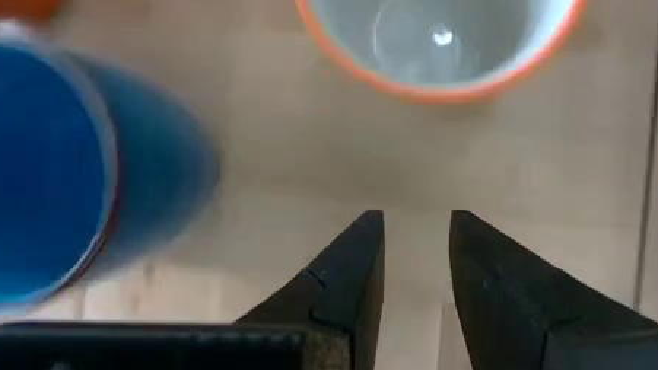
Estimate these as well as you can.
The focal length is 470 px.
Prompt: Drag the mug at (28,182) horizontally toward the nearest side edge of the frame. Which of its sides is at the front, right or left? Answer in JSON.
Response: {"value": "left"}

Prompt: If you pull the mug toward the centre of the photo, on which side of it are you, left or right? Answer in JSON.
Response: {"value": "right"}

